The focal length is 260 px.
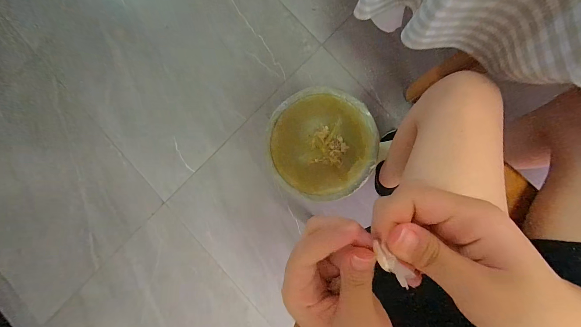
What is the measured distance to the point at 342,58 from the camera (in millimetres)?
846

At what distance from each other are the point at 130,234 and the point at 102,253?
164 mm

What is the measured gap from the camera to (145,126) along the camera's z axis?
100.7 cm

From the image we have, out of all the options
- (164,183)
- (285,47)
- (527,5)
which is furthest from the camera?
(164,183)

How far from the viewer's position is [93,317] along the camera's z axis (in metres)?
1.136

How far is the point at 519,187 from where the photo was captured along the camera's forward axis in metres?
0.399

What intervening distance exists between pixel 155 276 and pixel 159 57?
2.772 feet

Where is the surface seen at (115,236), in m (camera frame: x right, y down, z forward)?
(-0.699, 0.292, 1.024)

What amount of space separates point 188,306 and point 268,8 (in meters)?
1.149

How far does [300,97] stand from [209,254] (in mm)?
729

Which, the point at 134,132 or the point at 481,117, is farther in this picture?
the point at 134,132

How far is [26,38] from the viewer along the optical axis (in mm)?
936

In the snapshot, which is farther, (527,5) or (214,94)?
(214,94)

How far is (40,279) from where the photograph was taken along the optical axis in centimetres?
113.0

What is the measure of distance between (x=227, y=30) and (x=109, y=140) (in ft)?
2.123

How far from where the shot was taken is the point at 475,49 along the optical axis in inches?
15.13

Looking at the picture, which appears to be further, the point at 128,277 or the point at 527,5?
the point at 128,277

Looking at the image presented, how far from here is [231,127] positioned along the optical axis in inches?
36.74

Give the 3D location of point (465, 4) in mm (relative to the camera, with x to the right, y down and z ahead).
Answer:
(207, -187, 301)

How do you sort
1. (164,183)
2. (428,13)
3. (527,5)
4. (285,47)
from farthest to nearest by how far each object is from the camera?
(164,183) → (285,47) → (428,13) → (527,5)

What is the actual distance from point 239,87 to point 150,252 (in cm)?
72.6

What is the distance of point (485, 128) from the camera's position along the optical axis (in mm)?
342

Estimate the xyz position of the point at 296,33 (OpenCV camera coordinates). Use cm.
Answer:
(2.0, -43.8, 86.6)
